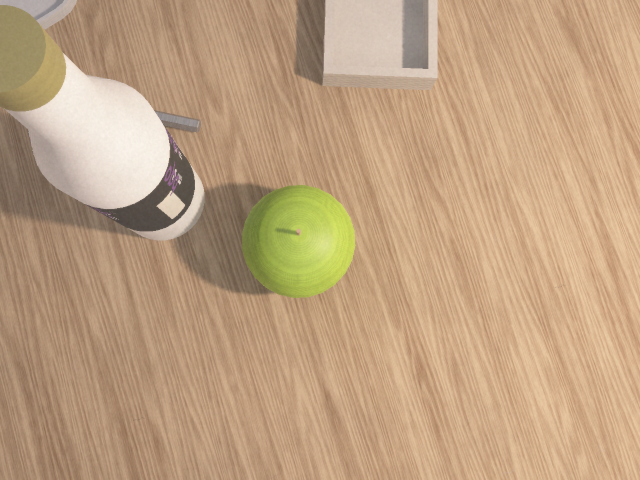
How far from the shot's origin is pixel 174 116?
16.53 inches

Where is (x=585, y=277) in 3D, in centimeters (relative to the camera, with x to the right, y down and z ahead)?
(18.9, 2.7, 42.3)

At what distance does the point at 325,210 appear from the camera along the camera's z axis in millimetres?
360

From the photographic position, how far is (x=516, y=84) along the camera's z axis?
44.1 centimetres

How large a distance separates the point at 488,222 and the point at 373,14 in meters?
0.176

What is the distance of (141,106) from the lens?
276mm

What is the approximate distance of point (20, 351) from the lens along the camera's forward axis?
0.402 metres

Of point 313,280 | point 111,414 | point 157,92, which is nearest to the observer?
point 313,280

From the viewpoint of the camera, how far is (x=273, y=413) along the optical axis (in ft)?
1.319

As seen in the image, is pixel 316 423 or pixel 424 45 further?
pixel 424 45

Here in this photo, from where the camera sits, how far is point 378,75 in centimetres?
41.5

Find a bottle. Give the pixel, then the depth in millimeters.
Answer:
(95,135), 245 millimeters

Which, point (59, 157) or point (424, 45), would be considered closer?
point (59, 157)

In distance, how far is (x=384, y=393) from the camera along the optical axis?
406 mm

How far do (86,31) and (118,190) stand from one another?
0.218m

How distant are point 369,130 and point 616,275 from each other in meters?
0.205

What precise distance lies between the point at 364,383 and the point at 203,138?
8.14 inches

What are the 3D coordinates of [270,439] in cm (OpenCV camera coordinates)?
(-3.3, 13.4, 39.9)
